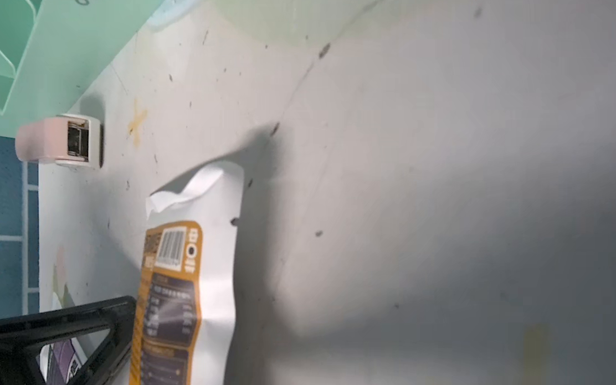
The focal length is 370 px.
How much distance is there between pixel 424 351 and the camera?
76 mm

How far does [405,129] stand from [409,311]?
1.36 inches

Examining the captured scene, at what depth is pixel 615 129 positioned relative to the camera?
0.065 m

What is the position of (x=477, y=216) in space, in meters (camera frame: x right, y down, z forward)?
(0.029, 0.005, 0.075)

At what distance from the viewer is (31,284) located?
1.332ft

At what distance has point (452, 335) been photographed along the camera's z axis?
0.074 m

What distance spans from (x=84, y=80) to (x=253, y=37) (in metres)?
0.169

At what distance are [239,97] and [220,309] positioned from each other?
0.064 m

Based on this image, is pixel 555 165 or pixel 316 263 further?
pixel 316 263

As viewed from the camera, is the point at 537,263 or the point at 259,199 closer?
the point at 537,263

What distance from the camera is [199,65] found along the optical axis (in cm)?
14.3

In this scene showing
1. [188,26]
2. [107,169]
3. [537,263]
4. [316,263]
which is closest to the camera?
[537,263]

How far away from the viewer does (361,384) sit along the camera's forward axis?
3.30 inches

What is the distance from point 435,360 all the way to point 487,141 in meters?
0.038

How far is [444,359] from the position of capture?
0.074 m

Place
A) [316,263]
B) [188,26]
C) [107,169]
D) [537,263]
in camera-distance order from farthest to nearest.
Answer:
[107,169] > [188,26] > [316,263] > [537,263]

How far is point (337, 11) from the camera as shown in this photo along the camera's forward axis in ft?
0.331

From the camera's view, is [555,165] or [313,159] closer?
[555,165]

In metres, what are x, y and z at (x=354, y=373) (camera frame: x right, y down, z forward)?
(0.010, 0.039, 0.085)

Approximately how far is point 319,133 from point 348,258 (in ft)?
0.100

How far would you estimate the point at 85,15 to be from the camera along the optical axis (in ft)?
0.557

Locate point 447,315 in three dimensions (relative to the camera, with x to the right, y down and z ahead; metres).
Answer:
(0.025, 0.022, 0.075)
